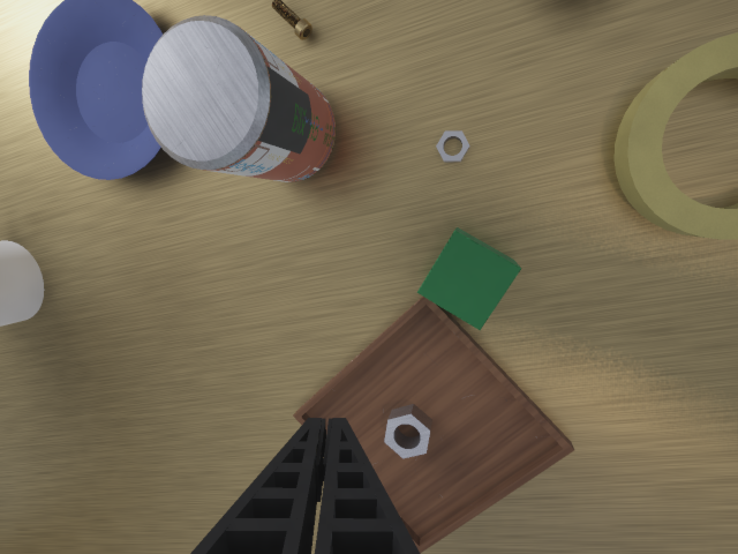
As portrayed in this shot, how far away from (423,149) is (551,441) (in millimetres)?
229

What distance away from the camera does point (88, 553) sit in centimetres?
43.6

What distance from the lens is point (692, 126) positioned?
25.1 centimetres

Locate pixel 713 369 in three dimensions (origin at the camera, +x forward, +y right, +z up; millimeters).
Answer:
(269, 225, -61)

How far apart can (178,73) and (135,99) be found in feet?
0.534

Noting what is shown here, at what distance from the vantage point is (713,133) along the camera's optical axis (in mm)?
249

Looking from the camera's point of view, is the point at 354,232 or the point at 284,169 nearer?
the point at 284,169

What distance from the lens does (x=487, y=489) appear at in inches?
12.42

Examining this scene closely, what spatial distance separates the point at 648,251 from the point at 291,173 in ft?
0.786

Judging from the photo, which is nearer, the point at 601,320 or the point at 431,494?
the point at 601,320

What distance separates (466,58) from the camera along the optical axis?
0.901 ft

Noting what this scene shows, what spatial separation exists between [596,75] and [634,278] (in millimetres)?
132

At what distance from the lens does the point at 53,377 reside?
40.8 centimetres

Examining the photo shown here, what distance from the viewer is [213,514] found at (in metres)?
0.387

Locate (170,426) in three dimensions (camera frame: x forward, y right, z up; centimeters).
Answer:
(38.3, -18.5, -13.9)

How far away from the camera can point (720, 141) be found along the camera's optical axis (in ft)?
0.816

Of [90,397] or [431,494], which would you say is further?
[90,397]
